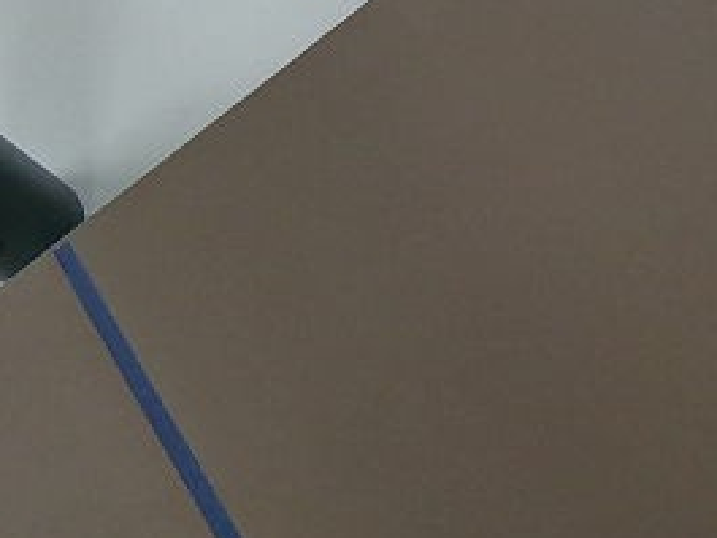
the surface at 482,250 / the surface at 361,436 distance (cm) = 10.0
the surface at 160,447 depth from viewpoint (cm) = 59.1
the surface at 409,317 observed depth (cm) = 57.0
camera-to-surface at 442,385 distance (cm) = 55.2
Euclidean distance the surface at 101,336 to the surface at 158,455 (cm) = 7.1
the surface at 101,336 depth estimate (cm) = 62.4
